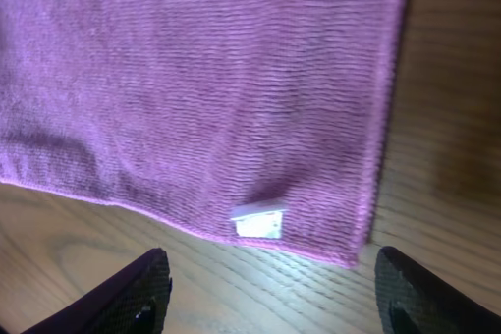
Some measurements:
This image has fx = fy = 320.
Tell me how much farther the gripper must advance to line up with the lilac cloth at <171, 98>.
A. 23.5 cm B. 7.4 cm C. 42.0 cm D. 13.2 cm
B

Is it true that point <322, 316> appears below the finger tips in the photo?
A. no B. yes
B

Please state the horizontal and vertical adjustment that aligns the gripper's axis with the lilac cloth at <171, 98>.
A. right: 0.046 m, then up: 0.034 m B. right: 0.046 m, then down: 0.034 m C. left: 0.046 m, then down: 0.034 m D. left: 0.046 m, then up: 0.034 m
D

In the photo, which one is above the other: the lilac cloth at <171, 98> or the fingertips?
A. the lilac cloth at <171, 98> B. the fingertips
A

